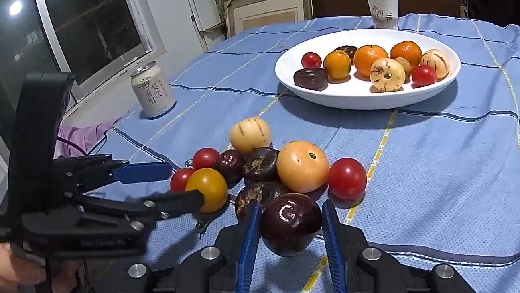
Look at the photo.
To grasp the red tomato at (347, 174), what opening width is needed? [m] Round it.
0.03 m

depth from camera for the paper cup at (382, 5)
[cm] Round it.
43 cm

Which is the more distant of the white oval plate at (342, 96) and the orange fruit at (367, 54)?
the orange fruit

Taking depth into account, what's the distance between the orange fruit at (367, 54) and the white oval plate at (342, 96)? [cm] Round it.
10 cm

